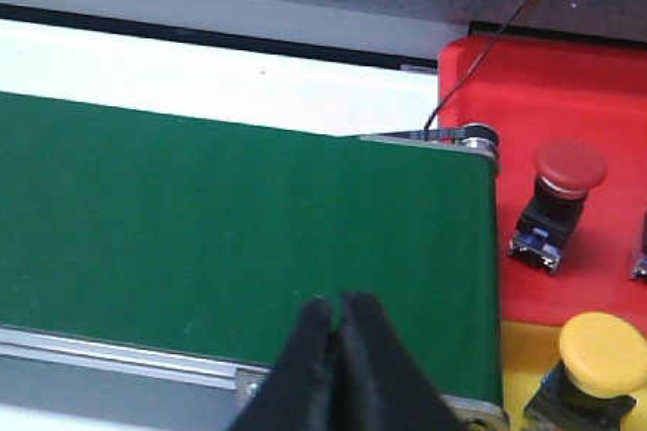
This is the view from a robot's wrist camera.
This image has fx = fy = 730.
**Suppose a robot must pull the red button at (567, 164), not push it, so it lines up with the image centre. Which side of the red button at (567, 164) should the gripper hold, left or right?**
left

**Should a rope on the red button at (567, 164) be pulled rightwards to centre it in the frame?**
no

